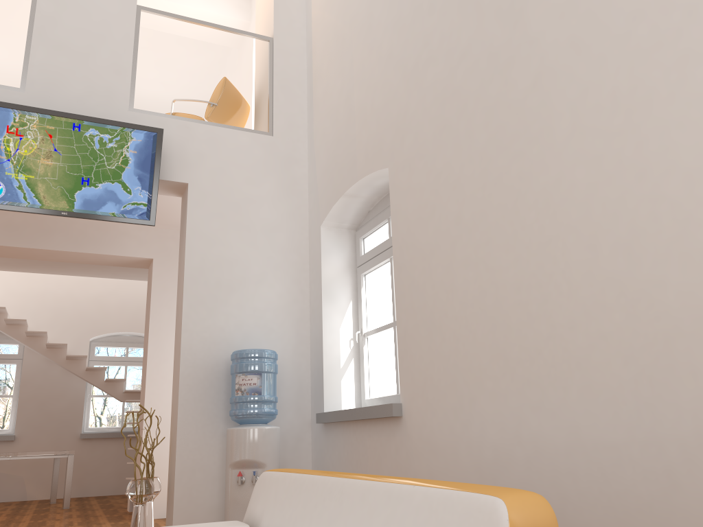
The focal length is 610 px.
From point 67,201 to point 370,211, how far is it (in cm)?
246

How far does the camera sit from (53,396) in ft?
33.2

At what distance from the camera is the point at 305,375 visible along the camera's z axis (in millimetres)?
5323

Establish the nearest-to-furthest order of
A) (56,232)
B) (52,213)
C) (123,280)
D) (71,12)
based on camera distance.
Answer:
(52,213) < (71,12) < (56,232) < (123,280)

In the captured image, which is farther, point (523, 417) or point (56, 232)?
point (56, 232)

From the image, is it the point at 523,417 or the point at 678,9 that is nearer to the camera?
the point at 678,9

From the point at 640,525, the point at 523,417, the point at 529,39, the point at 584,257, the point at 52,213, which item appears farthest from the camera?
the point at 52,213

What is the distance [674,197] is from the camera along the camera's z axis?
2171 millimetres

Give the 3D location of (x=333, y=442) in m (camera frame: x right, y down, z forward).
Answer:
(-0.14, 1.40, 4.76)

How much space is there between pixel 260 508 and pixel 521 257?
5.67 ft

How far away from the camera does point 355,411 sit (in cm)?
428

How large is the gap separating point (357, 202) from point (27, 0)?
331 cm

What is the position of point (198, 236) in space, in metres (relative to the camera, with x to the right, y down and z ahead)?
(-1.32, -0.23, 5.25)

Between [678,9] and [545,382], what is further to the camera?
[545,382]

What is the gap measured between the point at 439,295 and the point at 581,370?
1147 mm

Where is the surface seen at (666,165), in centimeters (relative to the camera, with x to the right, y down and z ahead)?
(115, -36, 221)

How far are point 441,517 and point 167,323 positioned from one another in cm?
620

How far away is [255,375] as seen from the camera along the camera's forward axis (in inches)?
185

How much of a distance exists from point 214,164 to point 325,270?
4.59 feet

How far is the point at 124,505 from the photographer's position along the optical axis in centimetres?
836

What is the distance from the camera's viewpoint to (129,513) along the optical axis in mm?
7347

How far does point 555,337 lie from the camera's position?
2648 mm

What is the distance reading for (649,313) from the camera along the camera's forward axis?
222 cm
